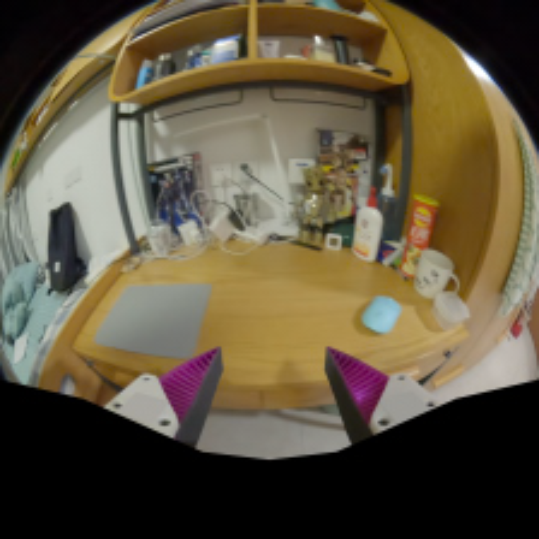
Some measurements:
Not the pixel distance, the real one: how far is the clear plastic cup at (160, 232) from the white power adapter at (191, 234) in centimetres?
10.8 centimeters
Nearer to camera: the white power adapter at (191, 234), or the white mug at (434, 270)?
the white mug
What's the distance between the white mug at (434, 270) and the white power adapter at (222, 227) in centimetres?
60.7 centimeters
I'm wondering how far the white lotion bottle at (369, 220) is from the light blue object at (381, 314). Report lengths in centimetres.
26.0 centimeters
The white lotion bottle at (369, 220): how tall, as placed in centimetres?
14.3 centimeters
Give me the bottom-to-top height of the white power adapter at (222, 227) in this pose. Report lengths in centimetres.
9.3 centimeters
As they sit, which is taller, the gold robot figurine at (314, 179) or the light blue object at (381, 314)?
the gold robot figurine
